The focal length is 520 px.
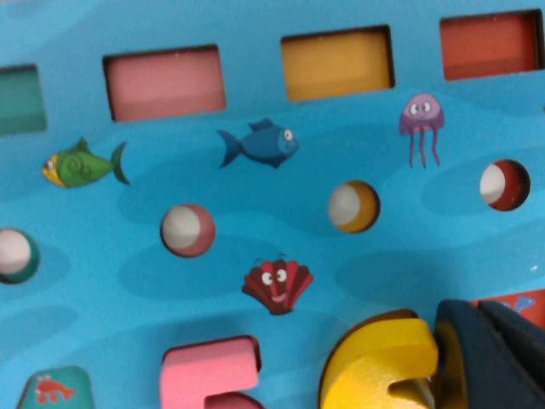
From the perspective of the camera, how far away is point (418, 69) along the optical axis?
4.99 inches

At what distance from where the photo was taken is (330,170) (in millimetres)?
126

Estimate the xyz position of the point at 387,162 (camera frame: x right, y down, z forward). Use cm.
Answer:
(2.8, -1.2, 12.8)

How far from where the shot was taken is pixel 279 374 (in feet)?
0.420

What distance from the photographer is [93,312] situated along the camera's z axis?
0.400 feet

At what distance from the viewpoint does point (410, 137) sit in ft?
0.419

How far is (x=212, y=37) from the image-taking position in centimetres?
12.1

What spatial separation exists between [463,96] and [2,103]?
0.108 m

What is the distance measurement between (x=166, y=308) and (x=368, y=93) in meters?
0.071

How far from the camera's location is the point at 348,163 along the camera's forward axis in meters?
0.126

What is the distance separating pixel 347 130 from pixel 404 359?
0.055 meters

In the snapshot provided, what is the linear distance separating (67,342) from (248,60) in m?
0.078

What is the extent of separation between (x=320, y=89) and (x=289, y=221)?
0.033 meters

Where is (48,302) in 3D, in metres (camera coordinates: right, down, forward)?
(-0.052, 0.021, 0.121)

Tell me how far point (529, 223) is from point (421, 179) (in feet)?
0.101

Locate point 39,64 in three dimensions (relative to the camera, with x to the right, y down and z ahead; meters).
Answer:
(-0.052, -0.032, 0.117)

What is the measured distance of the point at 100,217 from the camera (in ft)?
0.395

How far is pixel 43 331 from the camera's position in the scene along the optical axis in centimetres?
12.1
